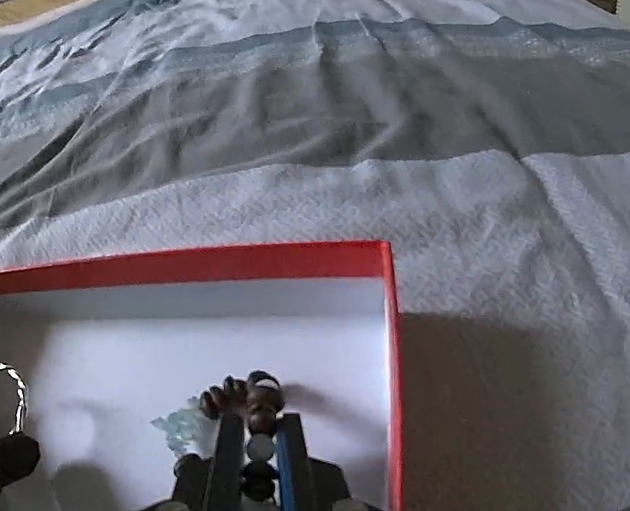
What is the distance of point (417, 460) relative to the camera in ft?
0.409

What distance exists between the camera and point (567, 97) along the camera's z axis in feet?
0.878

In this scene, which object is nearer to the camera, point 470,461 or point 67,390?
point 470,461

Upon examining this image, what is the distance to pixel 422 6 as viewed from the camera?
447 millimetres

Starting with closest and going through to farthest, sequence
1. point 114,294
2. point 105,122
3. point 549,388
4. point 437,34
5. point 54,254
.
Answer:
point 549,388 → point 114,294 → point 54,254 → point 105,122 → point 437,34

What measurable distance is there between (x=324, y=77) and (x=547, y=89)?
16.6cm

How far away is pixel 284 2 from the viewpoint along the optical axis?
1.655ft

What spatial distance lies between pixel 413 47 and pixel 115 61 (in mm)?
332

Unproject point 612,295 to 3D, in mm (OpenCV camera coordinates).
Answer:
(126, 12, 154)

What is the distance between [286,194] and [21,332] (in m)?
0.145

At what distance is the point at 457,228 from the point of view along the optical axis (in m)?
0.185

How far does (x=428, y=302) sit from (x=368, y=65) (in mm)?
225

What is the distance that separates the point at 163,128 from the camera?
0.932 ft

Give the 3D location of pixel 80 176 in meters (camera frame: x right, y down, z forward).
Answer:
(-0.153, -0.057, 0.260)

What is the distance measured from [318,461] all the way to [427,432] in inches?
2.04

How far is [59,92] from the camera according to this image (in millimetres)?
405

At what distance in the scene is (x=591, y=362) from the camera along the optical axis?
0.137 meters

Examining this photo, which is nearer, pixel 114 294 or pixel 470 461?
pixel 470 461

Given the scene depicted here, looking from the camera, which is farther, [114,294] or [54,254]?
[54,254]

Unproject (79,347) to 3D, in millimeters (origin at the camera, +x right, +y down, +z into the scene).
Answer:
(-100, 38, 166)

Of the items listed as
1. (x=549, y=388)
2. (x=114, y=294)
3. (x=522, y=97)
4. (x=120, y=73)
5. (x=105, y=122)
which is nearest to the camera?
(x=549, y=388)

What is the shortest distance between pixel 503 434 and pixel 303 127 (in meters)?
0.197

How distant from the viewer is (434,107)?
0.261 metres
